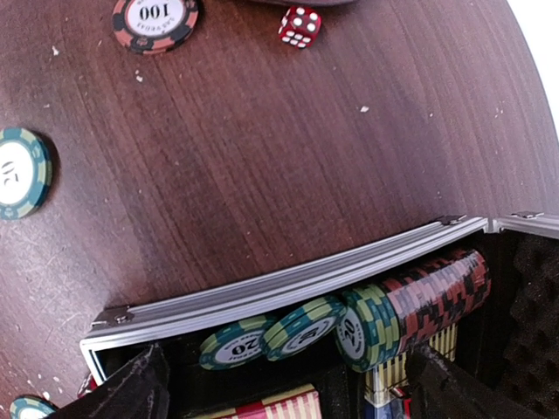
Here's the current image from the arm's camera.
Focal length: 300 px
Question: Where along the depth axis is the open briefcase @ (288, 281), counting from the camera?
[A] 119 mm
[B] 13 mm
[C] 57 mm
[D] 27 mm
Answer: A

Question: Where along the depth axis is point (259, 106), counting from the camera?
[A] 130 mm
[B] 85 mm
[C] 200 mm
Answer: A

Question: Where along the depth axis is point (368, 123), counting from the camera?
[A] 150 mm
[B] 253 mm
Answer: A

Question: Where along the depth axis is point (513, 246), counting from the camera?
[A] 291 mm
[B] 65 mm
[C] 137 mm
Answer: C

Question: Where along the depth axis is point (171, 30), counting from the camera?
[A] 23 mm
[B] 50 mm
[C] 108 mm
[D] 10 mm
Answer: C

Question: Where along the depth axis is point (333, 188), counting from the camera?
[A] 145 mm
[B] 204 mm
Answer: A

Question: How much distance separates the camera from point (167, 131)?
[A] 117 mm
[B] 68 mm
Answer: A

